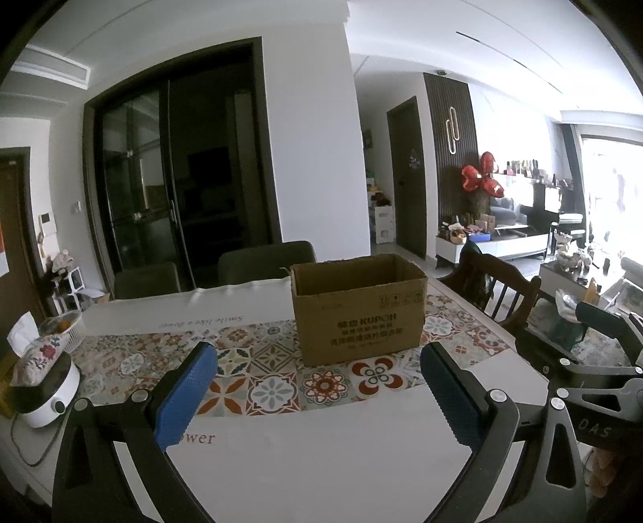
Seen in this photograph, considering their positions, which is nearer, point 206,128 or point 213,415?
point 213,415

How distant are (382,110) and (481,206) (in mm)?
2144

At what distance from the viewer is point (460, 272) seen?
0.788m

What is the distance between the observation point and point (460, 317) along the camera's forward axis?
1.678 feet

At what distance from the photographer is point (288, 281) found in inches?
32.93

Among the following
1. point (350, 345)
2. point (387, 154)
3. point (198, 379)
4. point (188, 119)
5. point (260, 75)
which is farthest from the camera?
point (387, 154)

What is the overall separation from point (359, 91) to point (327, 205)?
8.009ft

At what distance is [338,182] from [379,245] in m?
2.337

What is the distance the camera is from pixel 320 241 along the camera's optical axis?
1629 millimetres

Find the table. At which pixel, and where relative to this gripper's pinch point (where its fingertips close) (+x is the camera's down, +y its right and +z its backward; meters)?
(322, 455), offset (0.202, 0.005, -0.129)

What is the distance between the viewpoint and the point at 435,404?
310 mm

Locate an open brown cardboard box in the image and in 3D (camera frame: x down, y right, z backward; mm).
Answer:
(358, 310), at (59, 64, -394)

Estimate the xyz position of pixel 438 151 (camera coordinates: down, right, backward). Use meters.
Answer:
(-1.329, 1.298, -2.219)

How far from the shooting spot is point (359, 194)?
1.559 meters

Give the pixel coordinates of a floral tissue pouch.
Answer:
(40, 374)

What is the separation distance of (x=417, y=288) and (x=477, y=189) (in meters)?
2.676

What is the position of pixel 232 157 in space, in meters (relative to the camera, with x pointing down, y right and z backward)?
(-0.808, -0.599, -1.521)

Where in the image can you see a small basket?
(62, 326)

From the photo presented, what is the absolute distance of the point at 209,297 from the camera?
78.1 centimetres

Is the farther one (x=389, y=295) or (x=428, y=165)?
(x=428, y=165)

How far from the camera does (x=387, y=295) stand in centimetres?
38.8
